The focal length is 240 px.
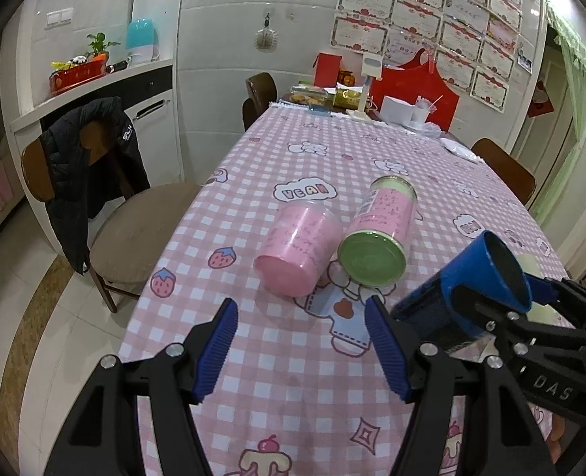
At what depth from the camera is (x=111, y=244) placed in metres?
0.606

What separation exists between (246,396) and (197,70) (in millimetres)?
1455

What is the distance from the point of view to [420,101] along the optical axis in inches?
28.96

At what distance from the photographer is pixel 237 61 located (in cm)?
100.5

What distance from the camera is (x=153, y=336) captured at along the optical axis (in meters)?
0.169

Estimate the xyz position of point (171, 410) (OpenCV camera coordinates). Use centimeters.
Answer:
(-3.1, 4.4, 4.5)

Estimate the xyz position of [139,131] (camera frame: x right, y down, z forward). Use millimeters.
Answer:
(-755, -524, 942)

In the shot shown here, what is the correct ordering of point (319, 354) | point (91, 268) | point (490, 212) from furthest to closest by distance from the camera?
1. point (91, 268)
2. point (490, 212)
3. point (319, 354)

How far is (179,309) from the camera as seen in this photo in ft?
0.631

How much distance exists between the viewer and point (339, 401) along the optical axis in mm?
153

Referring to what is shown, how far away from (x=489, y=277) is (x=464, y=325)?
0.037 m

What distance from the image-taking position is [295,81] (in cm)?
106.5

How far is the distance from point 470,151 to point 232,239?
0.859 m

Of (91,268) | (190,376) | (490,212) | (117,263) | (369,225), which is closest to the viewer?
(190,376)

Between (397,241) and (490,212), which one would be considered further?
(490,212)

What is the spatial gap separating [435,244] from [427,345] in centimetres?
27.7

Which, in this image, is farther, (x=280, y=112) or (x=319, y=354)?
(x=280, y=112)

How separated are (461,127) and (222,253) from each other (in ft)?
4.906

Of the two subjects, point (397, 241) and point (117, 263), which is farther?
point (117, 263)

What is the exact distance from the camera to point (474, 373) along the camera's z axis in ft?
0.193

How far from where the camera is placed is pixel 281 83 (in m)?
1.080

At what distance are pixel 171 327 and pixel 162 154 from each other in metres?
1.337

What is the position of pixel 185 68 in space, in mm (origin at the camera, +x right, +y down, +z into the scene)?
(-608, -945, 1025)
